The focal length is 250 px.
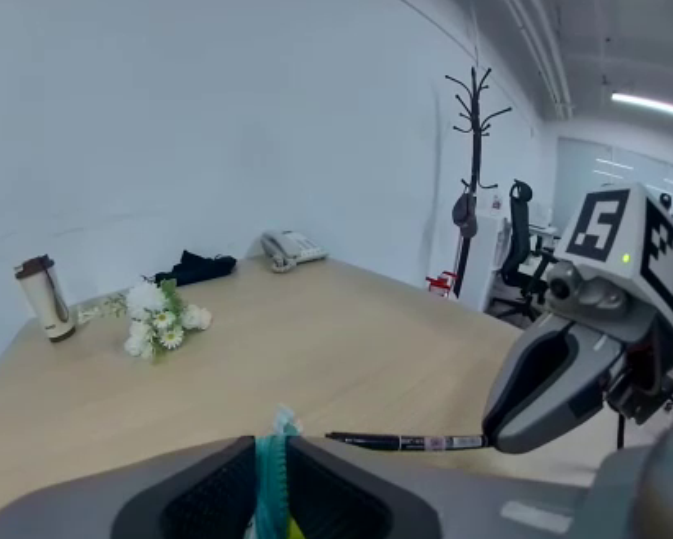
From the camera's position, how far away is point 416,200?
1505 mm

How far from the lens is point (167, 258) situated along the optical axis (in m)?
0.665

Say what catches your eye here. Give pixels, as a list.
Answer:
- pen (401, 441)

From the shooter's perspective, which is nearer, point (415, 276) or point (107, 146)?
point (107, 146)

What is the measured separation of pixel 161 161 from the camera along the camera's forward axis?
0.604 m

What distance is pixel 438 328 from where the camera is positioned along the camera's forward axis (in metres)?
0.443

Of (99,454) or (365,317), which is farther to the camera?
(365,317)

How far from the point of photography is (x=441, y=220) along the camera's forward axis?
176.1 cm

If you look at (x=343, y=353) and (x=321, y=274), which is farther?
(x=321, y=274)

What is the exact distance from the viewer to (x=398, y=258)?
58.95 inches

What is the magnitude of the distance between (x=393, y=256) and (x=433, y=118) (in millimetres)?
922

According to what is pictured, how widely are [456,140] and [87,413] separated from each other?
2246 mm

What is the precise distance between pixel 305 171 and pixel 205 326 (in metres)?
0.751

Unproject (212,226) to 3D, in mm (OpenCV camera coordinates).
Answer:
(-400, -154, 752)

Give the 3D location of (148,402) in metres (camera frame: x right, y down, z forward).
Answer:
(-0.234, 0.163, 0.221)

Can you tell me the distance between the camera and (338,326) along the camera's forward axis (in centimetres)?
43.6

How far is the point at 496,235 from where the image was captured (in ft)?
5.990

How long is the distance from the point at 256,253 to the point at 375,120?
86.1 cm
